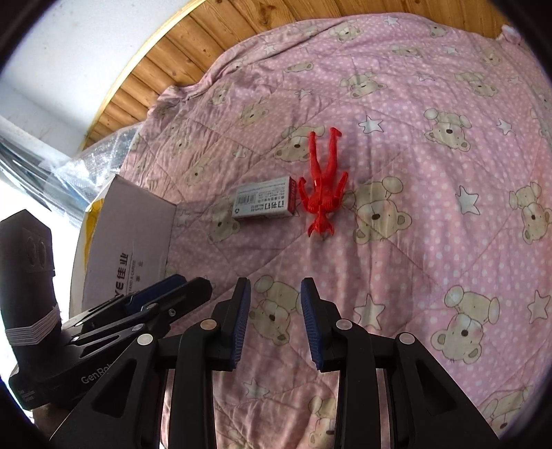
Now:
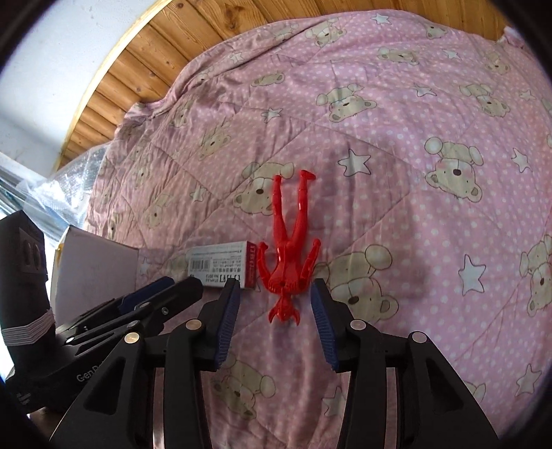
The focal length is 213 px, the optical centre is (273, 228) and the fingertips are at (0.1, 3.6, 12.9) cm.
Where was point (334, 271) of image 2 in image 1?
[359, 195]
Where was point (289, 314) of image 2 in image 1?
[325, 227]
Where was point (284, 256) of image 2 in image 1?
[320, 184]
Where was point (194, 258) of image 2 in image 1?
[240, 195]
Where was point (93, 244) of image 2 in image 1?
[136, 193]
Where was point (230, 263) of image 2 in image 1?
[274, 193]
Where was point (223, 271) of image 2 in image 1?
[268, 200]
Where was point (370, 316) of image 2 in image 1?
[390, 227]
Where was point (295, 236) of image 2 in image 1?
[329, 170]
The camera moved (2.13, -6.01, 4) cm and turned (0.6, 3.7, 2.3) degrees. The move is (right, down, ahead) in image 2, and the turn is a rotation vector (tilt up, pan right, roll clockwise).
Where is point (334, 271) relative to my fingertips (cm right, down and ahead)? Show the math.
Same point in image 1: (359, 195)
Lens distortion: small
Corrected for the turn = (359, 195) rotated by (-0.6, -3.7, -2.3) degrees = (342, 195)
Parallax in y = 195 - 271 = -76 px
Pixels from centre = 195 - 228 = -33 px
Depth = (focal length × move down - pixels from centre × move ahead) / parallax = (213 × (-6.01) - (-33) × 4) / (-76) = (-1280.13 - (-132)) / (-76) = -1148.13 / (-76) = 15.1 cm
Right of the camera ≈ 4.5 cm
Down from the camera ≈ 3.2 cm
Offset = (right, down, depth) - fingertips = (4.5, 3.2, 15.1) - (0.1, 3.6, 12.9) = (4.4, -0.4, 2.2) cm
If I closed now, would that point be between the fingertips? no
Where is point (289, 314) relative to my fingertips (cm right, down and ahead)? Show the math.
Same point in image 1: (325, 227)
Lens distortion: small
Corrected for the turn = (325, 227) rotated by (-0.6, -3.7, -2.3) degrees = (311, 227)
Parallax in y = 227 - 314 = -87 px
Pixels from centre = 227 - 228 = -1 px
Depth = (focal length × move down - pixels from centre × move ahead) / parallax = (213 × (-6.01) - (-1) × 4) / (-87) = (-1280.13 - (-4)) / (-87) = -1276.13 / (-87) = 14.7 cm
Right of the camera ≈ 1.2 cm
Down from the camera ≈ 6.2 cm
Offset = (right, down, depth) - fingertips = (1.2, 6.2, 14.7) - (0.1, 3.6, 12.9) = (1.1, 2.6, 1.8) cm
If I closed now, would that point be between the fingertips? no
